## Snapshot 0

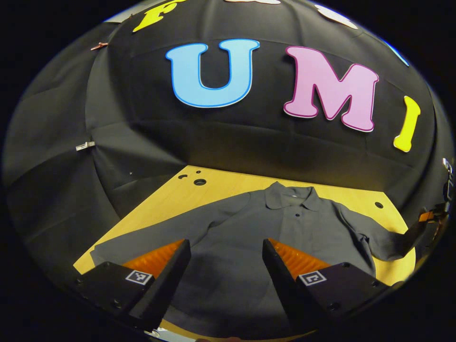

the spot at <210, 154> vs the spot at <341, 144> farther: spot at <210, 154>
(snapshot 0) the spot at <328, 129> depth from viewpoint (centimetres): 43.2
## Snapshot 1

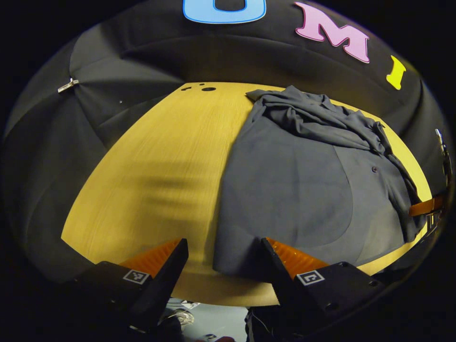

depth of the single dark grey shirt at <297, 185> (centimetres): 19.3
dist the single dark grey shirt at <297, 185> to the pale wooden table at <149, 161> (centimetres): 23.0
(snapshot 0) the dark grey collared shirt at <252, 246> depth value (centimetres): 32.7
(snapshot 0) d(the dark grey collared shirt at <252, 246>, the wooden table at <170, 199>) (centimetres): 33.9
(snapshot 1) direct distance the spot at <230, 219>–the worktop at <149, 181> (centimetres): 13.2
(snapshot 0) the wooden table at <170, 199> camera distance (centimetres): 51.4
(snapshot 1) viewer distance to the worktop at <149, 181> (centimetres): 20.0
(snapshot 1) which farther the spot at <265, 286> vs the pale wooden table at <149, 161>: pale wooden table at <149, 161>
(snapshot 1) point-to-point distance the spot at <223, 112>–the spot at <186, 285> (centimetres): 37.7
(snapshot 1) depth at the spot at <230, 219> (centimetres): 15.9
